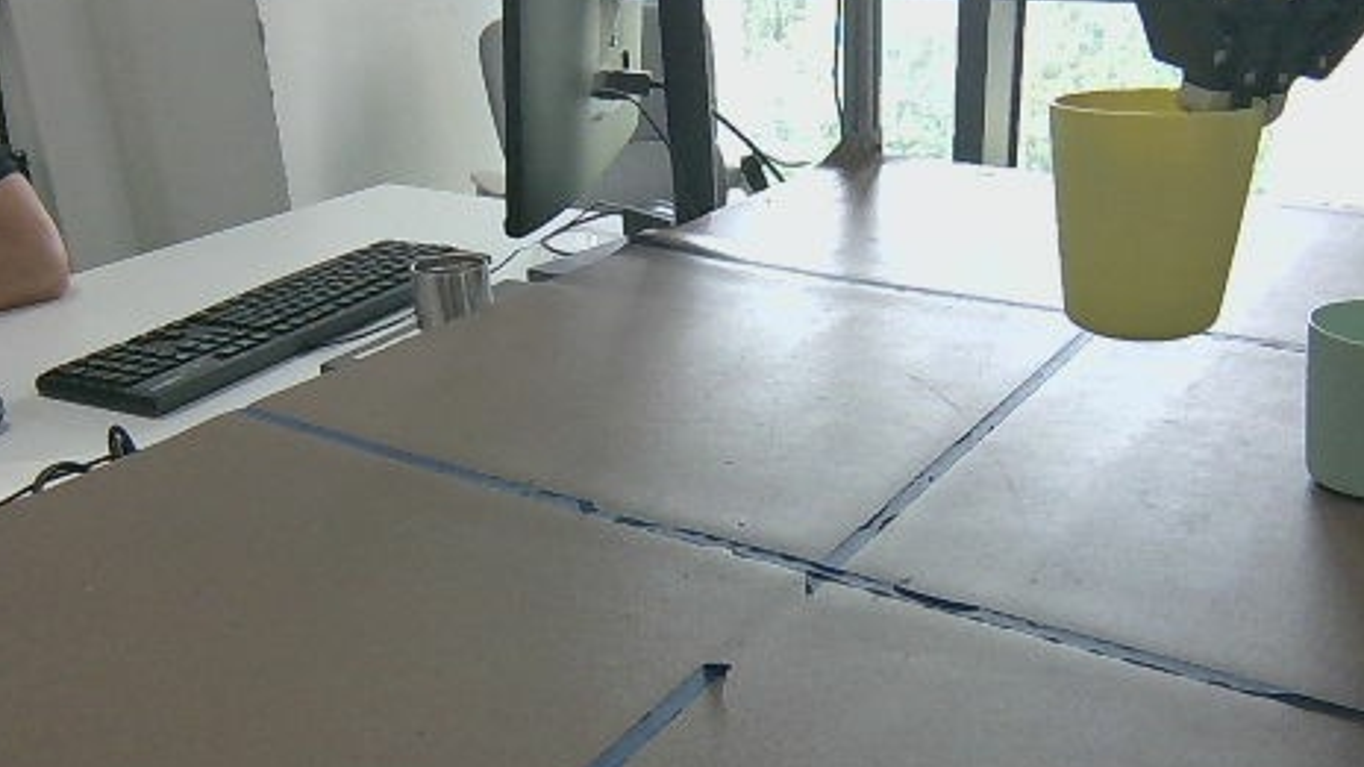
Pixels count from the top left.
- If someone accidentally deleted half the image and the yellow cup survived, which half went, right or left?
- left
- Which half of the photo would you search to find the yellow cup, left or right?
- right
